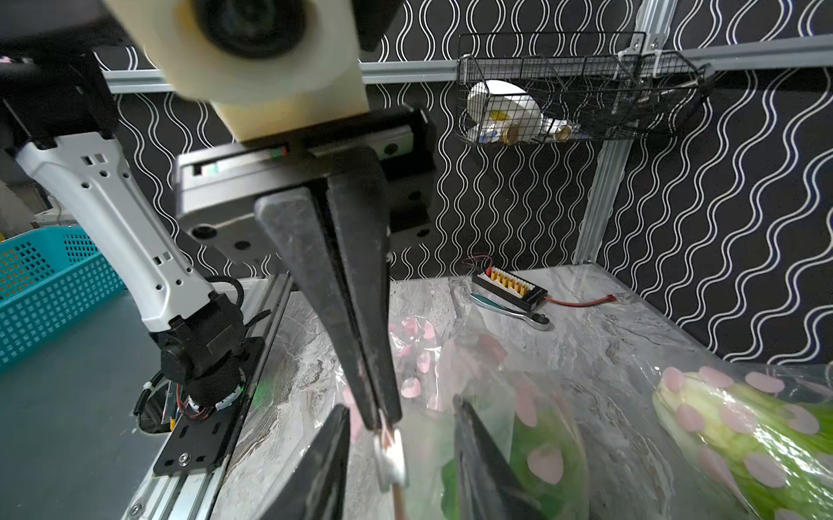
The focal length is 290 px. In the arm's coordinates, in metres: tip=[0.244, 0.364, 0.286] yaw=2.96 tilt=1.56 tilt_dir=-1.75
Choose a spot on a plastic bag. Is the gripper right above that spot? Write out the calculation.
Plastic bag: at (747, 421)
Going straight down, the gripper lands at: (406, 420)
Error right in the image ≈ 0.340 m
Error up in the image ≈ 0.127 m
Image right, in the arm's axes = (cos(yaw), sin(yaw)) = (cos(2.96), sin(2.96)) = (-0.984, 0.181)
Image up, in the arm's axes = (-sin(yaw), cos(yaw)) = (-0.181, -0.984)
Move = error right × image right + error up × image up = 0.340 × (-0.984, 0.181) + 0.127 × (-0.181, -0.984) = (-0.358, -0.063) m
New position = tip + move = (0.244, 0.364) + (-0.358, -0.063) = (-0.114, 0.301) m
Distance to move = √((-0.358)² + (-0.063)²) = 0.364 m
Lined up (within 0.02 m)? 0.364 ≥ 0.02, so no
